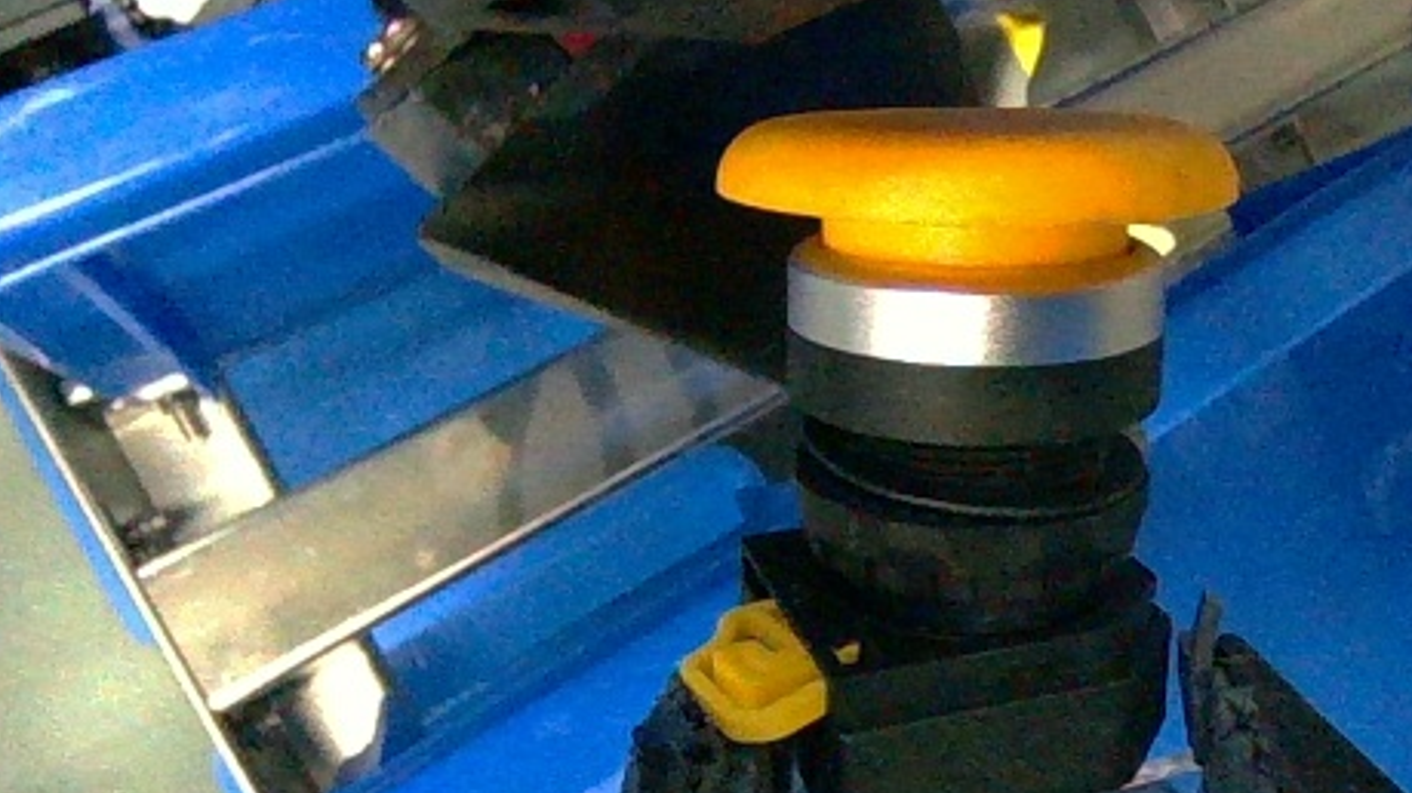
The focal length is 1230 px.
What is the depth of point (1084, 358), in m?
0.082
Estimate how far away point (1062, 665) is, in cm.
8.7
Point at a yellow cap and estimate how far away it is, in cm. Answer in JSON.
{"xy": [955, 189], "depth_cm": 7.7}
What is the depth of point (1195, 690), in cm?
8.7
